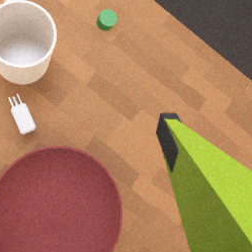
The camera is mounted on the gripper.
does the camera sit more than 20 cm from pixel [4, 152]
True or false?

True

What is the distance between the charger seen at [22, 116] and the mug seen at [20, 39], measured point to point? No need to be exact.

Somewhere around 13 cm.

Does the mug seen at [20, 39] lie beyond 90 cm of the camera? True or false?

False

